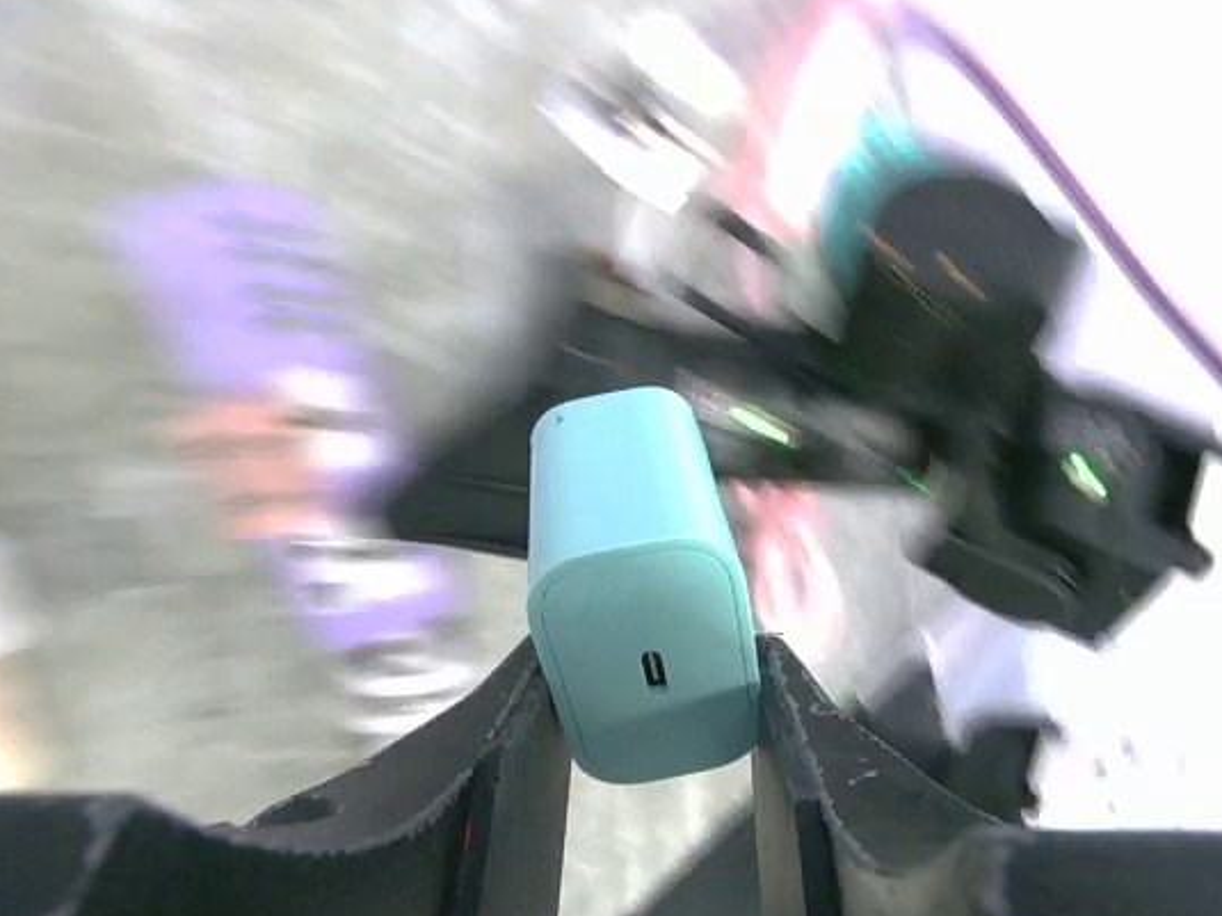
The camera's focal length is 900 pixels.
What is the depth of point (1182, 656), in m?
0.73
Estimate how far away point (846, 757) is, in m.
0.09
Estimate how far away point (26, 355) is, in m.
0.28
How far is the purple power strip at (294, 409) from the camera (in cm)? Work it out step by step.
Real size ≈ 18.4 cm
Edge pixels: (202, 186), (392, 644)
Size in the image = sqrt((392 - 202)^2 + (644 - 186)^2) = 496 px
Distance = focal length * real size / size in the image = 900 * 18.4 / 496 = 33.4 cm
